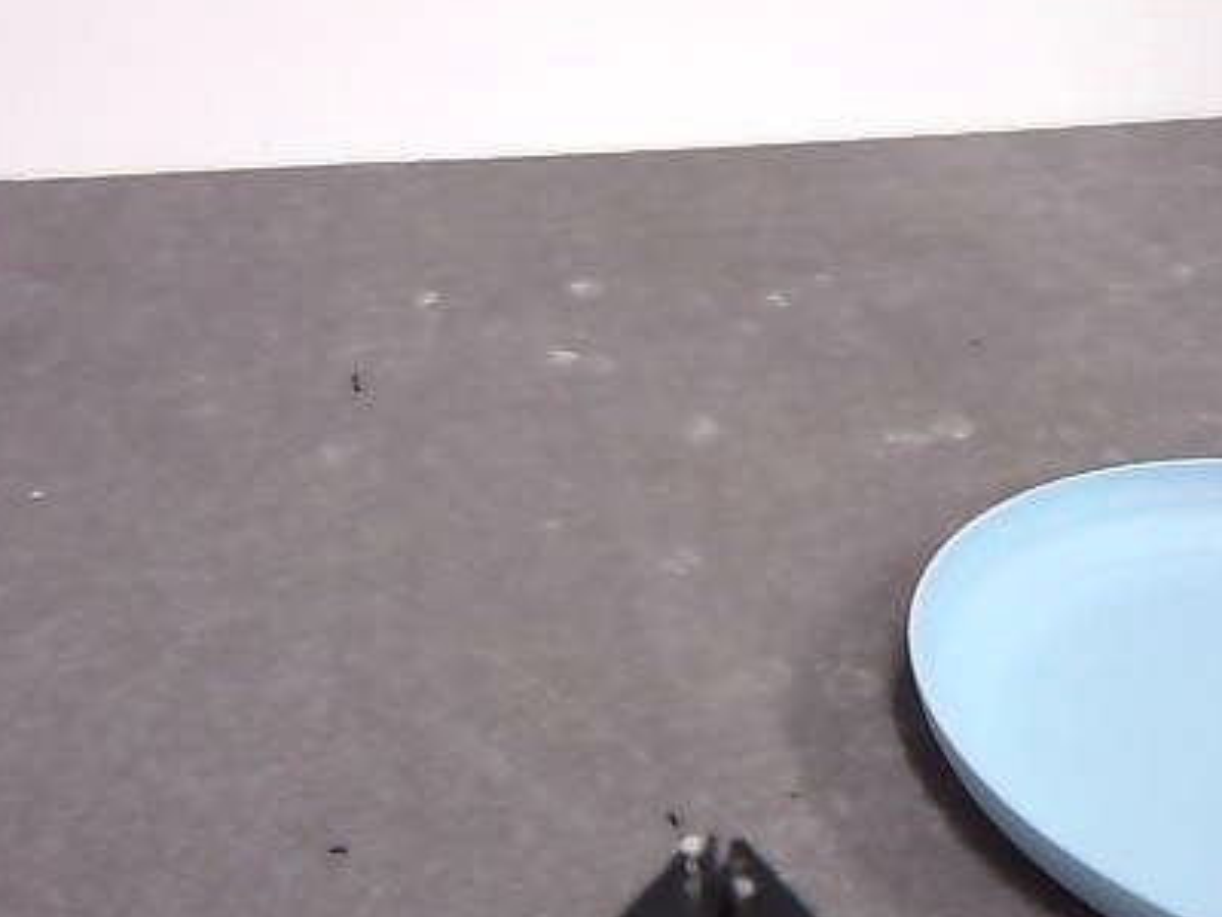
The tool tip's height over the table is twelve centimetres.
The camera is twenty-one centimetres above the table.
